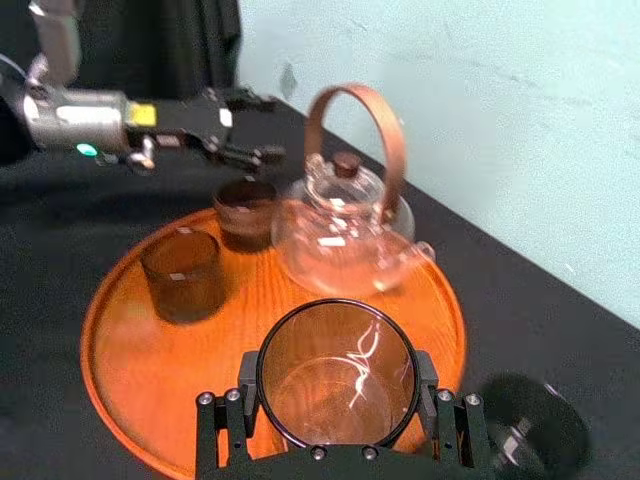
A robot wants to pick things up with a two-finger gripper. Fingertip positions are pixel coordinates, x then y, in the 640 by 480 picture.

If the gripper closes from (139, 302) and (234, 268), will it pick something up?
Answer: Yes

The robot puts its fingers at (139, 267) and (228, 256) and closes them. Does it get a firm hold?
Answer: Yes

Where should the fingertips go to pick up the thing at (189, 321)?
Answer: [[134, 287], [233, 266]]

